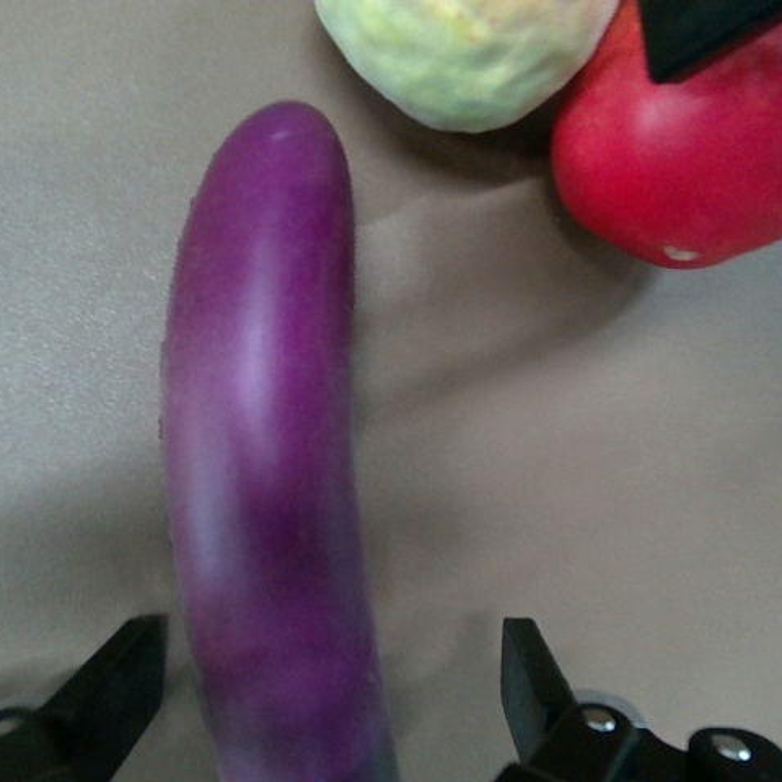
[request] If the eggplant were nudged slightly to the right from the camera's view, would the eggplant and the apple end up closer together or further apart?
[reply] closer together
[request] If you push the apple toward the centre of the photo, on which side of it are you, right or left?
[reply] right
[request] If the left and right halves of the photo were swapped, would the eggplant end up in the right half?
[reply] yes
